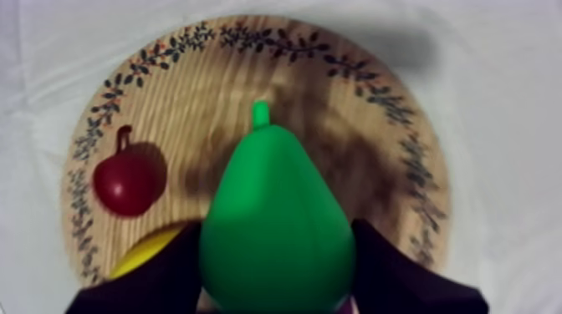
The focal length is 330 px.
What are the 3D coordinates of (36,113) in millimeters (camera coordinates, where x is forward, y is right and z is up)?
(220, -222, 40)

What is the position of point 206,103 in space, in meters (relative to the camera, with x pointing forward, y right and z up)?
(0.219, -0.058, 0.038)

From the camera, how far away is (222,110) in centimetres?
22.0

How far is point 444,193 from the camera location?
0.21m

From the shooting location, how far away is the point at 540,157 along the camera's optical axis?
22.5 cm

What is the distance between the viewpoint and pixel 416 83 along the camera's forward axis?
0.724 feet

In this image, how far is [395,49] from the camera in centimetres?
21.9

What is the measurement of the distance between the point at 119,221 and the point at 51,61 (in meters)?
0.15

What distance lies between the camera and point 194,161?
0.732 feet

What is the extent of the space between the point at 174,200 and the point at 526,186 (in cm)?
28.8

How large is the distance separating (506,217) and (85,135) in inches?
13.63

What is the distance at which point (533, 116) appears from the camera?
22.2cm

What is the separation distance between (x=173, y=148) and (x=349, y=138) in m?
0.12

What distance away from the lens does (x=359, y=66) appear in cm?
21.3
